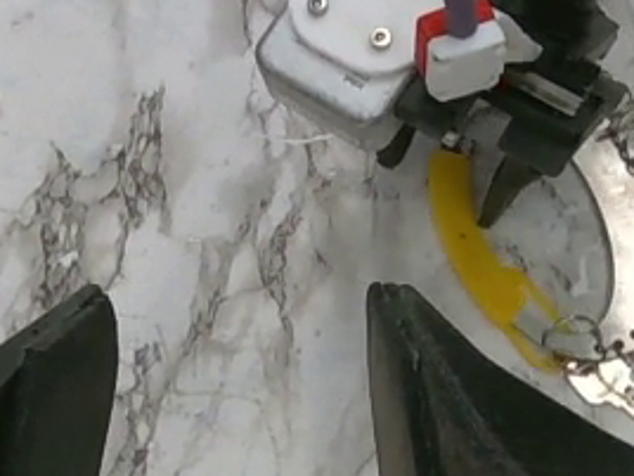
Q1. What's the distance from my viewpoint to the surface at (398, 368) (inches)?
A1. Approximately 4.6 in.

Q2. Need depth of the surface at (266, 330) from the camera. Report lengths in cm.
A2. Approximately 39.6 cm.

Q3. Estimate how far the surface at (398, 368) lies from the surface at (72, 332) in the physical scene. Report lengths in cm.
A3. Roughly 4.1 cm in a straight line.

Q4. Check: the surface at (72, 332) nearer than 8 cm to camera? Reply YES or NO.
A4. NO

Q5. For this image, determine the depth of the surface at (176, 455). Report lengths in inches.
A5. That's 15.1 in.

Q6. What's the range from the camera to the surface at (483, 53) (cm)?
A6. Somewhere near 23.6 cm.

